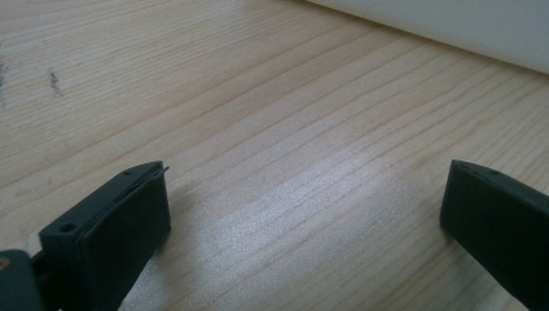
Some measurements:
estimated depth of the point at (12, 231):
97 mm
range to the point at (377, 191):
104 mm
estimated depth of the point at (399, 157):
109 mm
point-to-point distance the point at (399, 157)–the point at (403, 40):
65 mm
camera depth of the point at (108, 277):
60 mm
